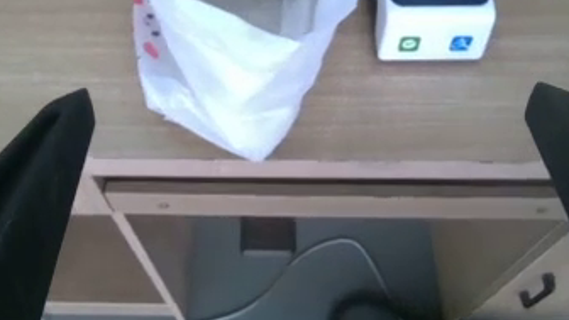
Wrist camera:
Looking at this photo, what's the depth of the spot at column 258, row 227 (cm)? Approximately 117.6 cm.
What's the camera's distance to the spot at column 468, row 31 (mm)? Approximately 472 mm.
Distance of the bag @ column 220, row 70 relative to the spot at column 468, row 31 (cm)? Approximately 22.8 cm.
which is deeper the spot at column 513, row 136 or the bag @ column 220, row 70 The spot at column 513, row 136.
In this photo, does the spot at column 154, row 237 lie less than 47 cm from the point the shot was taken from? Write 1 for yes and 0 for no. 0
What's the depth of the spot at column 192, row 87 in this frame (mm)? Approximately 400 mm.
